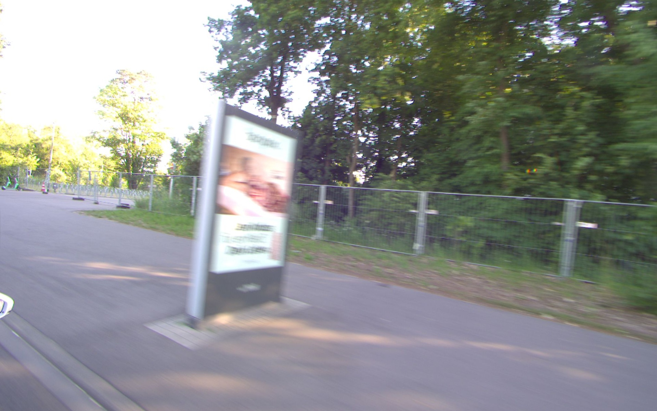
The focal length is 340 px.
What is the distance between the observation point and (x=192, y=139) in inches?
669

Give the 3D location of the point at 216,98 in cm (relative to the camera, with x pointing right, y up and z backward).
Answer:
(-123, 122, -367)

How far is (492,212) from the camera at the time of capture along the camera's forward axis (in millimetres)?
10268

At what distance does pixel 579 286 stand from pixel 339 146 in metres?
11.0

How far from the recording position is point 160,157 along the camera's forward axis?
60.9 meters

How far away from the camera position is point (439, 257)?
9.32 metres

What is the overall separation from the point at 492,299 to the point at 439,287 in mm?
1019

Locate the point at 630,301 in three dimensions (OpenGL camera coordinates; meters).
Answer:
(4.99, -1.39, -5.61)

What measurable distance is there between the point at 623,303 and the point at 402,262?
4.29 m

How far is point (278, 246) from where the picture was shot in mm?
4580

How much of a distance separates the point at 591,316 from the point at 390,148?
1287 centimetres

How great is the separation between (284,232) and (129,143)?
69.2m

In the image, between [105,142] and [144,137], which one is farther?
[105,142]

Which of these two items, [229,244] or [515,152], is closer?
[229,244]

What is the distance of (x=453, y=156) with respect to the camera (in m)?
12.3

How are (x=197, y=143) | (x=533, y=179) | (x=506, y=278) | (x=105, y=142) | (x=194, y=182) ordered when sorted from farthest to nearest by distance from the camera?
(x=105, y=142) > (x=197, y=143) > (x=194, y=182) > (x=533, y=179) > (x=506, y=278)

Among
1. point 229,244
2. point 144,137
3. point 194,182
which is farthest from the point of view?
point 144,137

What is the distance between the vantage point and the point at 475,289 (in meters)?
6.71

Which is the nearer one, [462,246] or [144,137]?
[462,246]

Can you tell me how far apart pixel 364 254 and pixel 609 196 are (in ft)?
22.9

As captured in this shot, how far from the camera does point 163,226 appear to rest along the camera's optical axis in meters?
12.0

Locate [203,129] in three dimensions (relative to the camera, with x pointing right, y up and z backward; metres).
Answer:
(-6.52, 4.24, -17.43)

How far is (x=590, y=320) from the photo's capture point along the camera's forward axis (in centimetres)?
528
